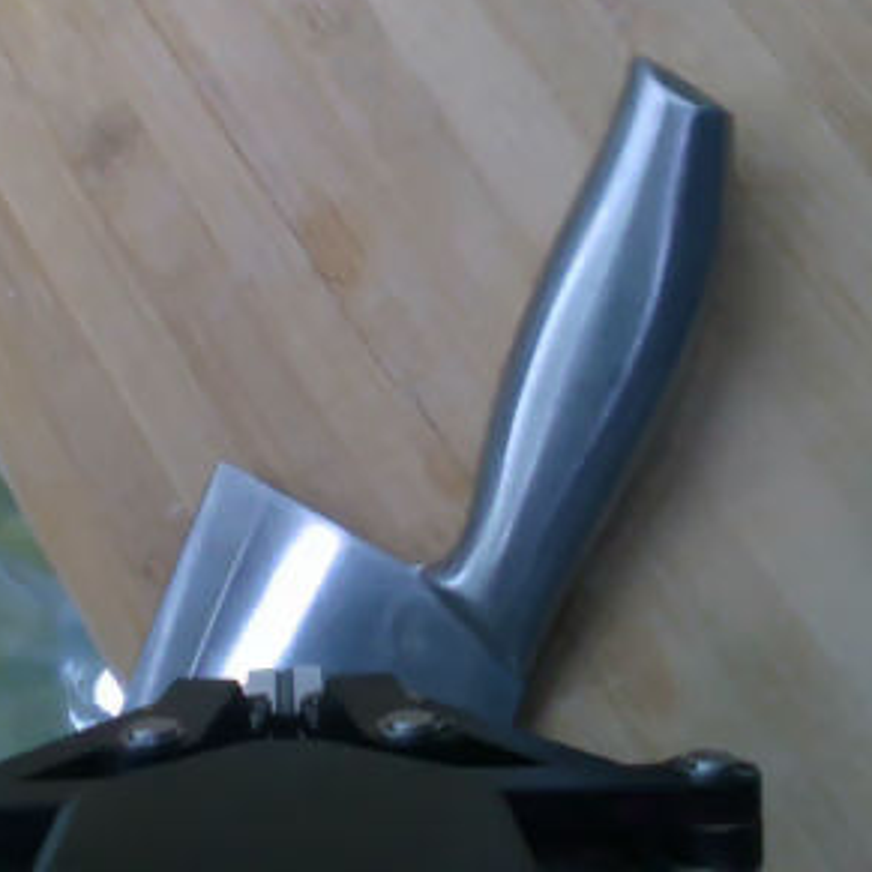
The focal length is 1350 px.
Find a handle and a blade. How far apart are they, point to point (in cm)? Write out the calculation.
Handle: at (633, 256), depth ≈ 25.7 cm
Blade: at (286, 597), depth ≈ 29.3 cm
Difference across the image ≈ 9.8 cm
Depth difference = 29.3 - 25.7 = 3.6 cm
Total distance = √(difference across the image² + depth difference²) = √(9.8² + 3.6²) = 10.4 cm
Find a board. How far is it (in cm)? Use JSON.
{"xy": [214, 118], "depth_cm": 31.5}
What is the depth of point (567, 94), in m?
0.287
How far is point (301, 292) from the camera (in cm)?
30.5
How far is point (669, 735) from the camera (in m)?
0.272
